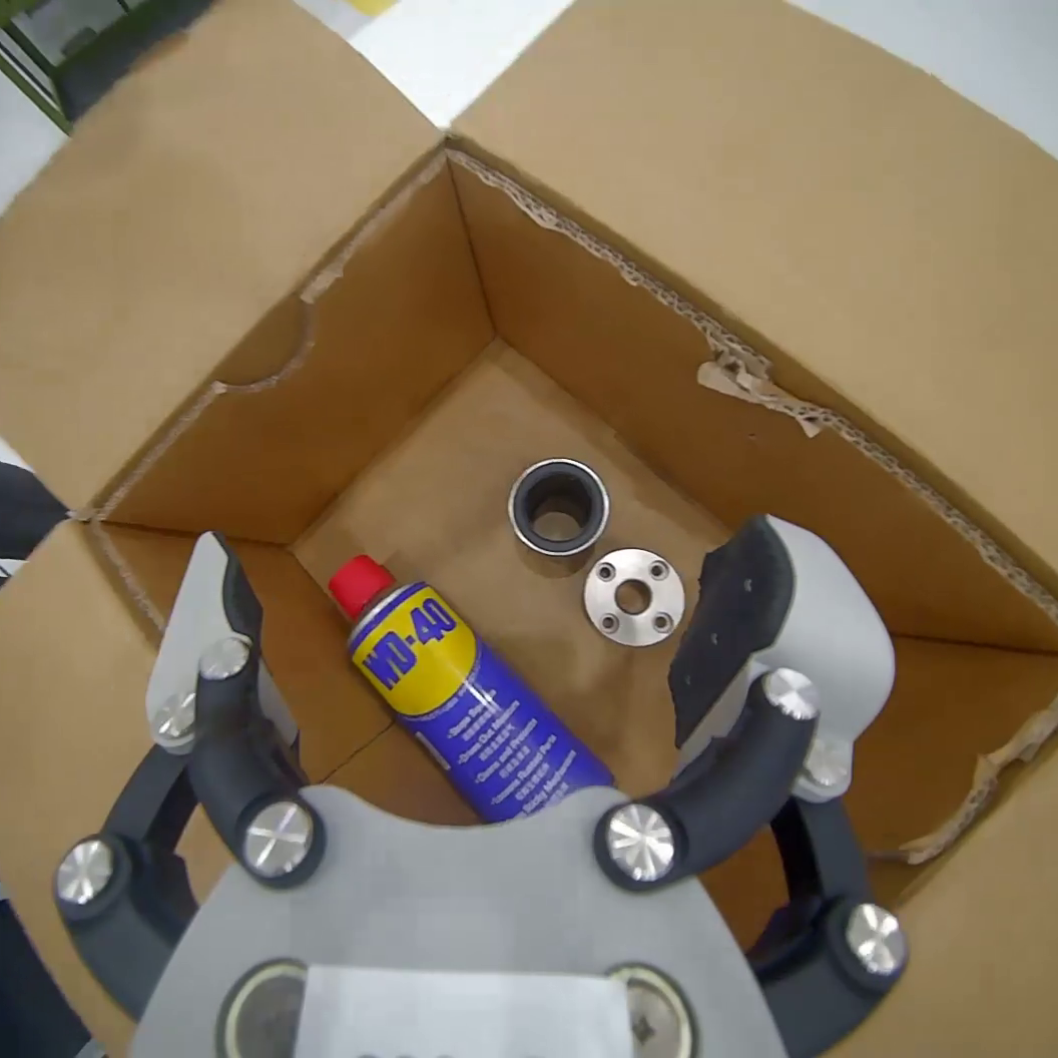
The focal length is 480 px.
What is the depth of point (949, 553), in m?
0.150
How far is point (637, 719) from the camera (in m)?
0.286
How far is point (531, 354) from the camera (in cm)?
32.1
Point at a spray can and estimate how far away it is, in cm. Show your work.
Location: (509, 754)
Edges: (414, 736), (497, 656)
Size in the image = sqrt((497 - 414)^2 + (736 - 656)^2) = 115 px
True size: about 6.0 cm
Depth = focal length * true size / size in the image = 480 * 6.0 / 115 = 25.0 cm
